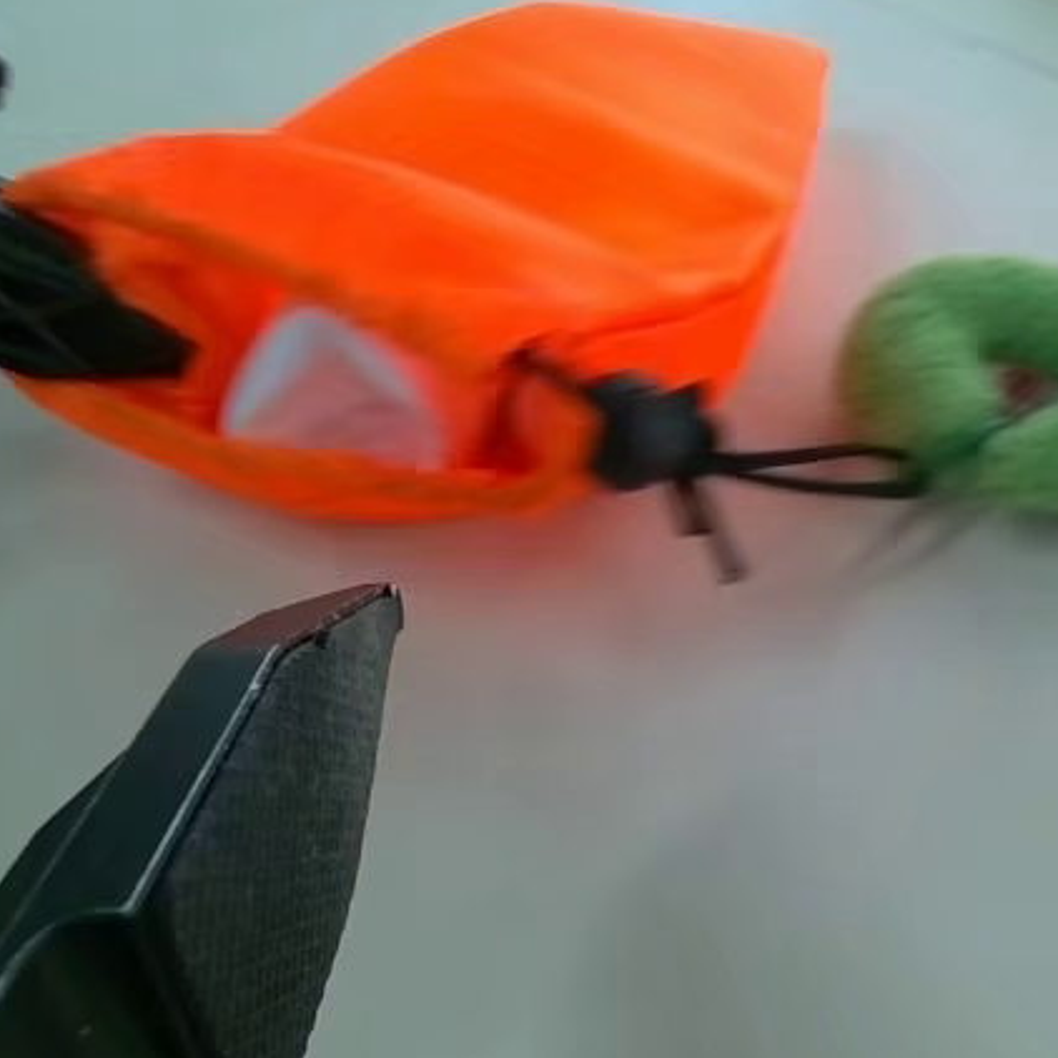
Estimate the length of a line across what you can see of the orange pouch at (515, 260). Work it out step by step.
Actual size ≈ 15.7 cm
Opposite edges: (64, 416), (809, 160)
Apparent size = sqrt((809 - 64)^2 + (416 - 160)^2) = 788 px
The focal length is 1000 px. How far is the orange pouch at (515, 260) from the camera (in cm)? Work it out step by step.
Distance from the camera = focal length * actual size / apparent size = 1000 * 15.7 / 788 = 19.9 cm
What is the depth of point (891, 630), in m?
0.156
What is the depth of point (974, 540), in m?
0.169
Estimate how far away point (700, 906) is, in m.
0.126
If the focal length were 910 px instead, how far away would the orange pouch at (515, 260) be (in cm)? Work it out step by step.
Distance from the camera = focal length * actual size / apparent size = 910 * 15.7 / 788 = 18.1 cm
